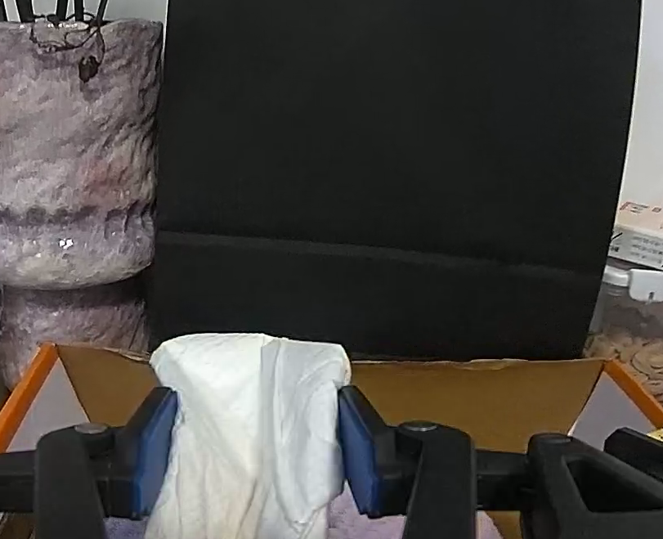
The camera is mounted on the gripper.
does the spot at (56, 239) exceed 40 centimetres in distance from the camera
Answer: Nope
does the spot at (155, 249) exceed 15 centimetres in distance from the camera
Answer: Yep
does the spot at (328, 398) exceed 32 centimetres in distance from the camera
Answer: Nope
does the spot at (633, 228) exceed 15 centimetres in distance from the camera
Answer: Yep
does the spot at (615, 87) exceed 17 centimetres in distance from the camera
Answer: Yep
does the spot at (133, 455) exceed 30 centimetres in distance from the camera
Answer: Nope
